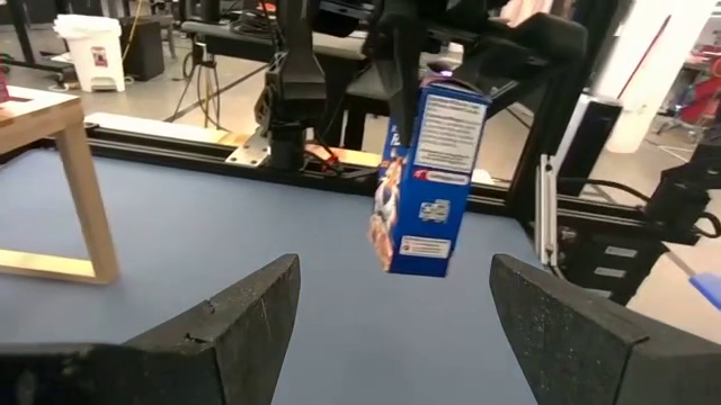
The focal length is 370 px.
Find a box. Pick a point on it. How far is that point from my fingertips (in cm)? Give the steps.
Where the fingertips would meet: pixel (397, 269), depth ~ 11.0 cm
Box: pixel (426, 169), depth ~ 22.2 cm
Ahead = object depth - fingertip depth = 22.2 - 11.0 = 11.2 cm
Right of the fingertips ~ 2.8 cm
Down from the fingertips ~ -4.1 cm
Straight-line distance = sqrt(ahead**2 + right**2 + down**2) = sqrt(11.2**2 + 2.8**2 + (-4.1)**2) = 12.3 cm
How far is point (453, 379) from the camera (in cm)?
29.9
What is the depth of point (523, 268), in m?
0.093
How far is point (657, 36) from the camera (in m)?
3.269
